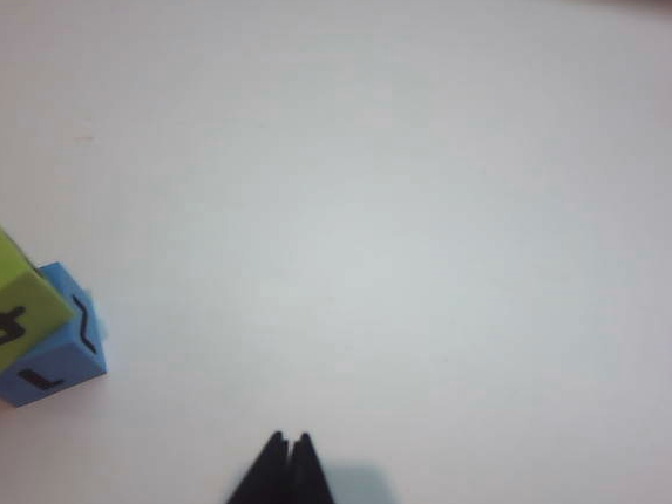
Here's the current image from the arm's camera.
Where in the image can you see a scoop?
not in the image

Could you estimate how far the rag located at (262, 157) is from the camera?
no rag in view

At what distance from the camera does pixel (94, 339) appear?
309 millimeters

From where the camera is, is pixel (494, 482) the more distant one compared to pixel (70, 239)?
no

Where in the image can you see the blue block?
(60, 348)

